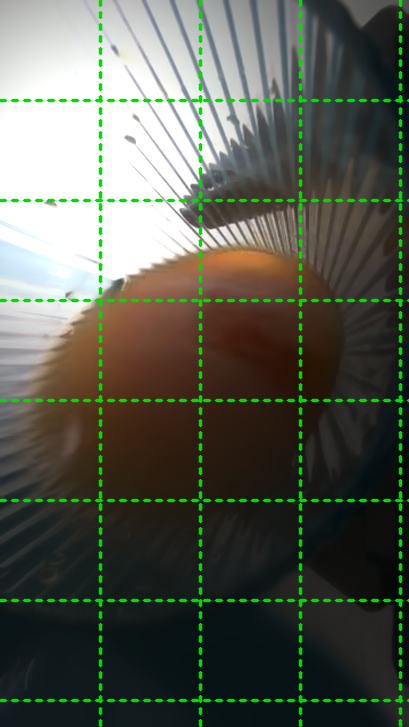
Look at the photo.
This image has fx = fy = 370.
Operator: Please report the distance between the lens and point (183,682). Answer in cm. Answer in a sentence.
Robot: Point (183,682) lies at roughly 17.2 centimetres from the camera.
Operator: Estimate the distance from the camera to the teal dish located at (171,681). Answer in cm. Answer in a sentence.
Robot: The teal dish located at (171,681) lies at roughly 17.2 centimetres from the camera.
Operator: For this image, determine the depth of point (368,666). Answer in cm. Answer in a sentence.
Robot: The camera's distance to point (368,666) comes out to 18.7 centimetres.
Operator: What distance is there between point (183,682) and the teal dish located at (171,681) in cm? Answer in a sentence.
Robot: The distance separating point (183,682) and the teal dish located at (171,681) is roughly 0.6 centimetres.
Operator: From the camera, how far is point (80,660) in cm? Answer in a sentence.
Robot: From the lens, point (80,660) is about 17.8 centimetres away.
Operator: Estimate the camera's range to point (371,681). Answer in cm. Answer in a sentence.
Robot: In camera coordinates, point (371,681) has a depth of 18.3 centimetres.
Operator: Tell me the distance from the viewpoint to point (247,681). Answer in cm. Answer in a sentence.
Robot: Measured from the camera, point (247,681) is 17.2 centimetres away.
